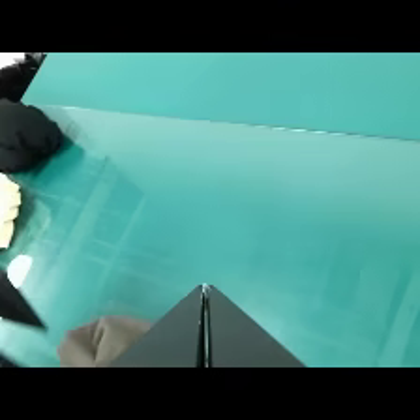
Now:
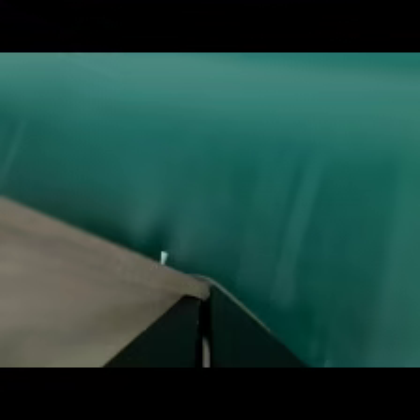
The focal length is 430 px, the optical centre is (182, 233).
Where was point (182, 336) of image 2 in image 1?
on the gripper
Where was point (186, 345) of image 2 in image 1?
on the gripper
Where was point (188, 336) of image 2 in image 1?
on the gripper
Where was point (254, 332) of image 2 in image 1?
on the gripper
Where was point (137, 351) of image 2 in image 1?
on the gripper
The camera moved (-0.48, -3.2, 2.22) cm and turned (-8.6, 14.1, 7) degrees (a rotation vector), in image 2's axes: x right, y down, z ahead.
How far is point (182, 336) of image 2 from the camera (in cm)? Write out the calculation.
Same point in image 1: it moves with the camera, so can't triangulate
Depth ≈ 12.0 cm
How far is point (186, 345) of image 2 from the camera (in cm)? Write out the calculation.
Same point in image 1: it moves with the camera, so can't triangulate
Depth ≈ 11.5 cm
